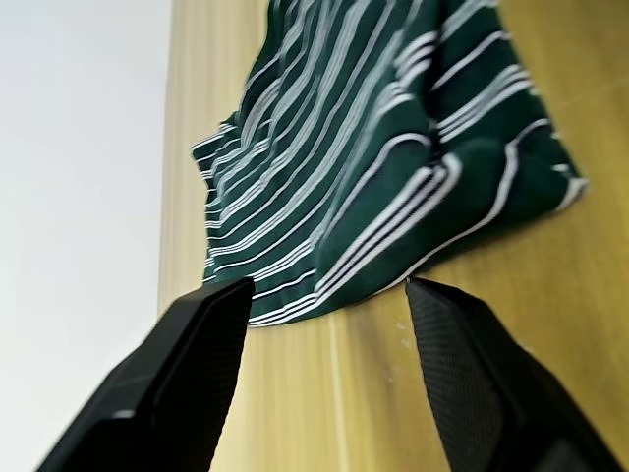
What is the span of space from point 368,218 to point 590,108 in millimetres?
78

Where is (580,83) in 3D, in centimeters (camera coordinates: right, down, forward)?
(8.0, -5.2, 8.9)

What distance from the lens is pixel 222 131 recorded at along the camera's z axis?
0.313 meters

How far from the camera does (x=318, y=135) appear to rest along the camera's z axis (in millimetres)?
194

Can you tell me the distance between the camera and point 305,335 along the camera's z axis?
0.186 meters

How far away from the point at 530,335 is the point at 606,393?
0.022m

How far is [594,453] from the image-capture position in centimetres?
4.3

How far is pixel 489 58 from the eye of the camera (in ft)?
0.353

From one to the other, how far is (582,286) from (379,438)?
0.100m

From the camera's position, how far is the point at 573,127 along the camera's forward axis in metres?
0.090

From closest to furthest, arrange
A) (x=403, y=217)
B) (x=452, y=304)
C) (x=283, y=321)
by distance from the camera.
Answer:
(x=452, y=304)
(x=403, y=217)
(x=283, y=321)

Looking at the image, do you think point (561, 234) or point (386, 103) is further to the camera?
point (386, 103)

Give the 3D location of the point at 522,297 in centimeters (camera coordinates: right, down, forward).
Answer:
(6.5, 1.3, 9.5)

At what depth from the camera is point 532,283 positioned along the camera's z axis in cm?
9.4

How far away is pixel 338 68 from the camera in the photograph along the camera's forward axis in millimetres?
178

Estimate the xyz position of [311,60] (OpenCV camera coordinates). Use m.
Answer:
(-0.005, -0.135, 0.206)

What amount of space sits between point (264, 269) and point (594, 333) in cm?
18.6

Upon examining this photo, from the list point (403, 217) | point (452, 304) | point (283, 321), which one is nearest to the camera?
point (452, 304)

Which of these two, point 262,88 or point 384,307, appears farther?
point 262,88

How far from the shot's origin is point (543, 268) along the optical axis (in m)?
0.092

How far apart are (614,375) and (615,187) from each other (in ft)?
0.166

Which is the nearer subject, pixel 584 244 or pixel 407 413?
pixel 584 244

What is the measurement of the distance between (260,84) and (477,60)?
0.644 feet
